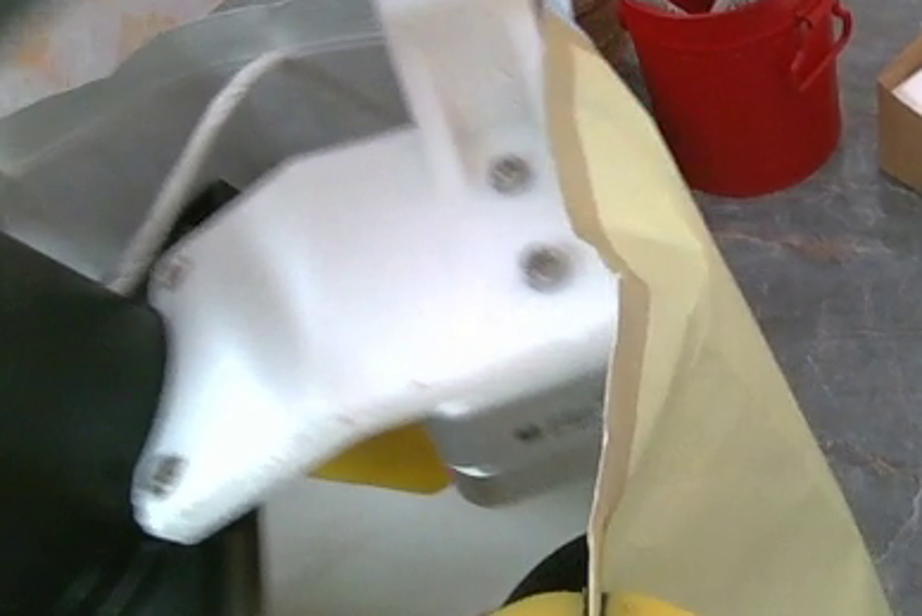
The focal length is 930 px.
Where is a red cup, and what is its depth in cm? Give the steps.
Pixel: (744, 77)
Edges: (634, 49), (837, 75)
Size in pixels = sqrt((837 - 634)^2 + (75 - 49)^2) = 205 px
Real size ≈ 9.2 cm
Distance = focal length * real size / size in pixels = 930 * 9.2 / 205 = 41.7 cm
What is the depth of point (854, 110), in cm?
47.1
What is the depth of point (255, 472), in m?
0.120
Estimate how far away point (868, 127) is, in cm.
46.2
